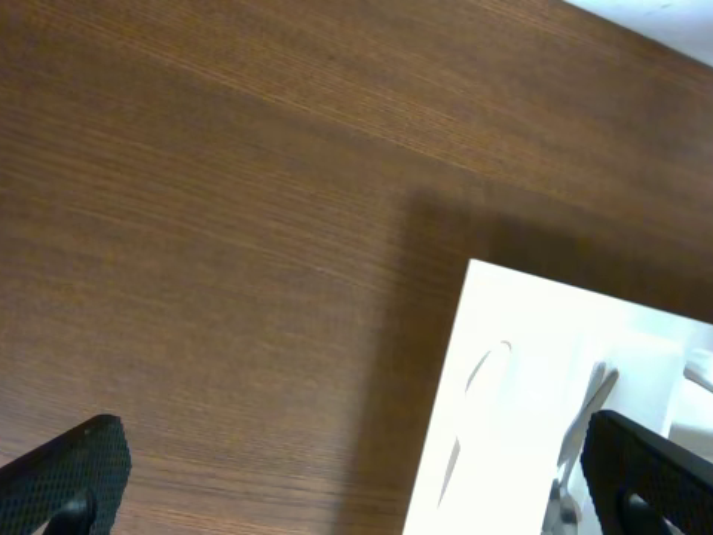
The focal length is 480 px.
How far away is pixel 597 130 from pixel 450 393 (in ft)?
0.772

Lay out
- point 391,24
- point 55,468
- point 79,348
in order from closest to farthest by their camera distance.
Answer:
point 55,468
point 79,348
point 391,24

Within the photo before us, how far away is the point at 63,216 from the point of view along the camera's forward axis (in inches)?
11.92

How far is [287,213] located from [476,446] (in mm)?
218

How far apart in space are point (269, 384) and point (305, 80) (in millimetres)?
209

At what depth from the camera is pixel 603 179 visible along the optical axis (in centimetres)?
37.8

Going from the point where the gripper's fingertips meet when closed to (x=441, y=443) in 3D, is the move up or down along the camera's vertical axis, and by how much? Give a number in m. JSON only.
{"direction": "down", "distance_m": 0.094}

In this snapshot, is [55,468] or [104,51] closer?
[55,468]

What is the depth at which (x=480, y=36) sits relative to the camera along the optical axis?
35.6 cm

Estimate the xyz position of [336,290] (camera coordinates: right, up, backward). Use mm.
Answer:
(-14, -16, -337)

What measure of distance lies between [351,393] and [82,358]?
6.96 inches

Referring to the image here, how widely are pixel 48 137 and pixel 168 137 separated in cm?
7.2

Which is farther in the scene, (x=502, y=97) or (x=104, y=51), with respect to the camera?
(x=502, y=97)

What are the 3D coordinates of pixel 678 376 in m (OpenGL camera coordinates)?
(0.232, -0.079, -0.342)

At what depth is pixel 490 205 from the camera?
36.0 cm

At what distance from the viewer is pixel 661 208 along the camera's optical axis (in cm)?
38.9

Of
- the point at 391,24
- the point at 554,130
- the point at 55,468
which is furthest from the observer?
the point at 554,130

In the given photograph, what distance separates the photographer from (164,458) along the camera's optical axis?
31.7cm

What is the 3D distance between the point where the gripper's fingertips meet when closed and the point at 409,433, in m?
0.272

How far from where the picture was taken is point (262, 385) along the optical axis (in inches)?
12.94

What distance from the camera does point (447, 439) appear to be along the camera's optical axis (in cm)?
35.0

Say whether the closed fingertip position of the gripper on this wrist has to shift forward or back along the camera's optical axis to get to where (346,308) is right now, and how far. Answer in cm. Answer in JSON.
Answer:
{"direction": "forward", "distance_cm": 24.4}

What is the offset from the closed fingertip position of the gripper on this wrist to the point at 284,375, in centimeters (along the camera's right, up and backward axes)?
(-4.9, -4.0, -23.6)

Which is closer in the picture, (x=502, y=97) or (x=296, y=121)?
(x=296, y=121)

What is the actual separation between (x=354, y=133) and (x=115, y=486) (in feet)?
0.937

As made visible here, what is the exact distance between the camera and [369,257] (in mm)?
342

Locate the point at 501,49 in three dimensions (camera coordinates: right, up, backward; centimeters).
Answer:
(10.9, 16.3, -35.9)
